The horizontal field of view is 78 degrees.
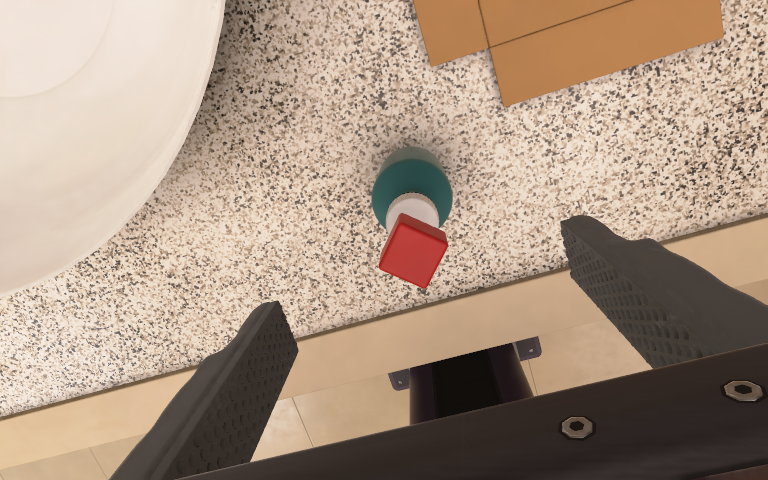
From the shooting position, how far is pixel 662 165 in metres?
0.419

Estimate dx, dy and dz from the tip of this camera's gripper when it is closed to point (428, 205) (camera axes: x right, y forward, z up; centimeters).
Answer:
(1.1, 9.3, 3.9)

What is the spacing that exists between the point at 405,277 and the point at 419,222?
0.029m

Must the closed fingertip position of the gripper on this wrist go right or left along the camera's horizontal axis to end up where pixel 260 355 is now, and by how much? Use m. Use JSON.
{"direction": "left", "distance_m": 0.056}

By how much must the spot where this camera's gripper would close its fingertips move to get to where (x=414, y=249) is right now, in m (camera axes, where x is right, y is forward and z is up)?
(0.000, 0.038, 0.015)

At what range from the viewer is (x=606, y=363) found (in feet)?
4.761

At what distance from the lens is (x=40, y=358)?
0.512m

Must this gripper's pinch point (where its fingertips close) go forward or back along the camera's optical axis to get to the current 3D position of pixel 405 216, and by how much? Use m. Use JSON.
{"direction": "forward", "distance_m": 0.049}

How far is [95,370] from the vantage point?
20.17 inches

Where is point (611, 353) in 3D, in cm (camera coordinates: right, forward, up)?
(69.1, 144.0, -34.5)

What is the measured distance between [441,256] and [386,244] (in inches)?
1.12

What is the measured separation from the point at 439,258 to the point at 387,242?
0.027m

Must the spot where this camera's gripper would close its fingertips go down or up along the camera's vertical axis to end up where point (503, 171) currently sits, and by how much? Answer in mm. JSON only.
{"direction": "up", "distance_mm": 81}

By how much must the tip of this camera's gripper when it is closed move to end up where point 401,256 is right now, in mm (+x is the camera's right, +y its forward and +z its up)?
(-6, 40, 11)

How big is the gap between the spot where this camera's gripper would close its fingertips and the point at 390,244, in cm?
4.4

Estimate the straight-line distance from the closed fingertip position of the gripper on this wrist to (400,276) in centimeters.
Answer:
4.3

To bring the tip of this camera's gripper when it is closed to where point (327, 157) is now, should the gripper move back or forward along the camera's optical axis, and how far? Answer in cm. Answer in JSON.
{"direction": "forward", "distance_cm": 24.8}

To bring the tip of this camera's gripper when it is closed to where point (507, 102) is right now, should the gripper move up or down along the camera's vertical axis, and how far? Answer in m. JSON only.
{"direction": "up", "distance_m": 0.136}

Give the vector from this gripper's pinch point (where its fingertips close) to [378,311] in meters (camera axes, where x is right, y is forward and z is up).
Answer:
(-0.020, 0.290, -0.052)

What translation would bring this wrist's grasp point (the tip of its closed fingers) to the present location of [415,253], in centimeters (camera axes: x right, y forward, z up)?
(0.0, 3.9, 1.3)
